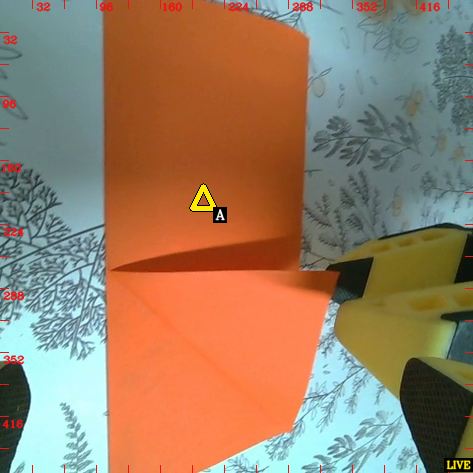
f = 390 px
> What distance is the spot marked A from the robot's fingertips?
81 millimetres.
